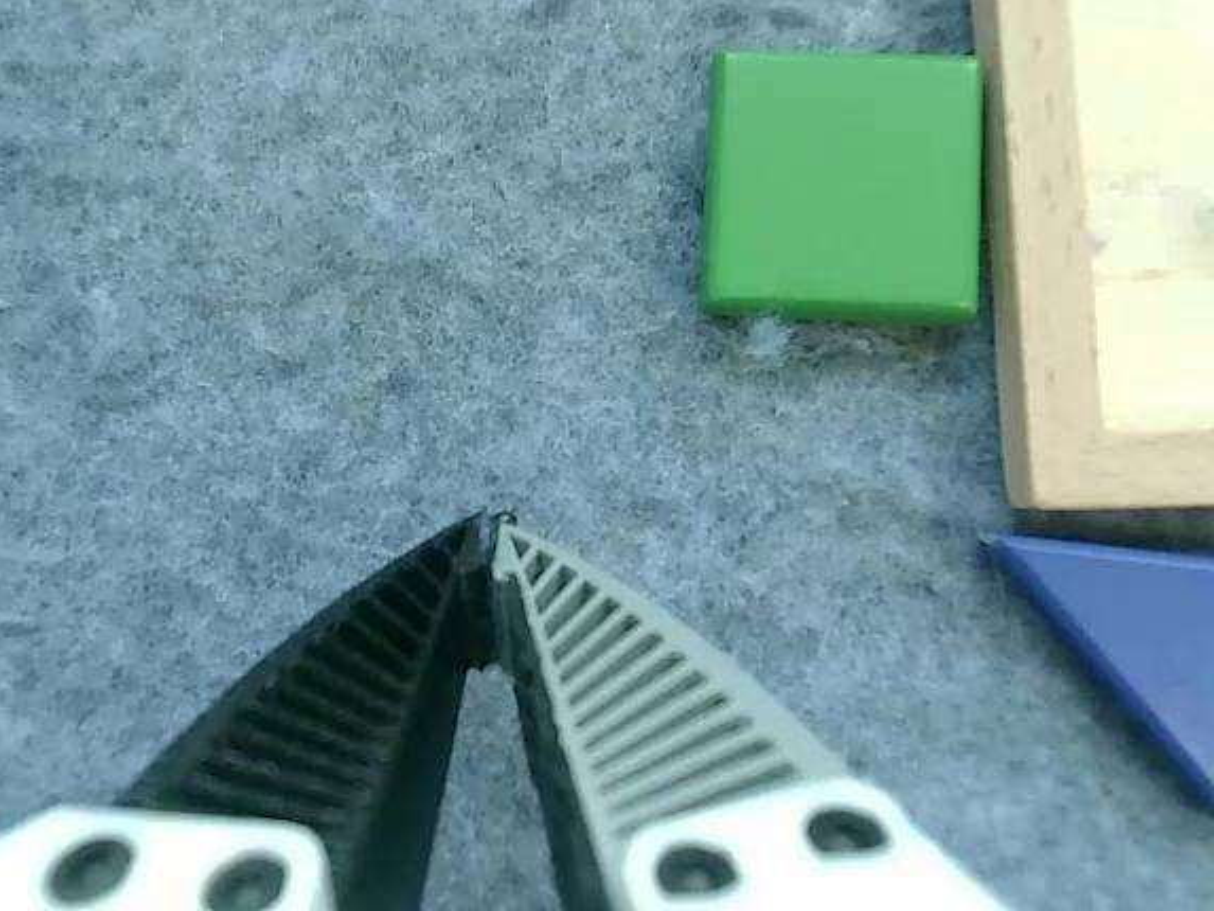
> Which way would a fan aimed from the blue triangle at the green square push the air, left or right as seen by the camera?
left
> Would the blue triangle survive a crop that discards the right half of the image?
no
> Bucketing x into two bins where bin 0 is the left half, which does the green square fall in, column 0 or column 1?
column 1
